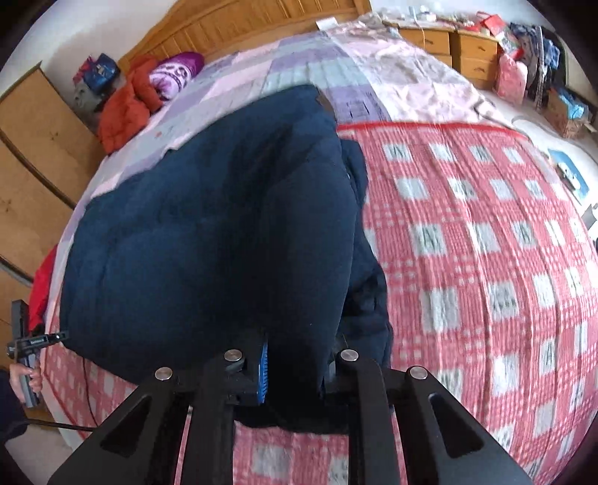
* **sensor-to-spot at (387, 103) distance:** 39 centimetres
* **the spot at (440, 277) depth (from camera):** 20 centimetres
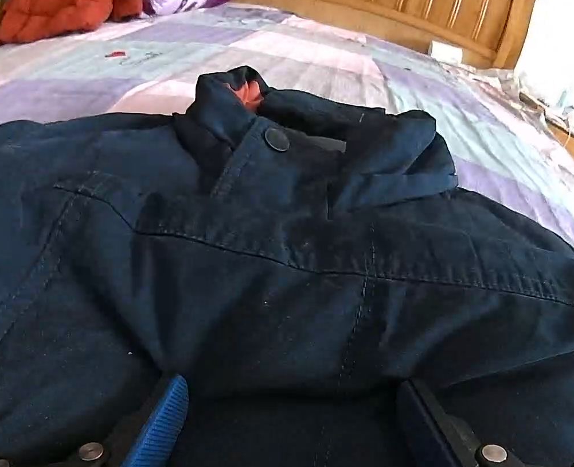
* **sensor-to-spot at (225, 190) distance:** 18 centimetres
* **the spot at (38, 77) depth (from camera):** 47 centimetres
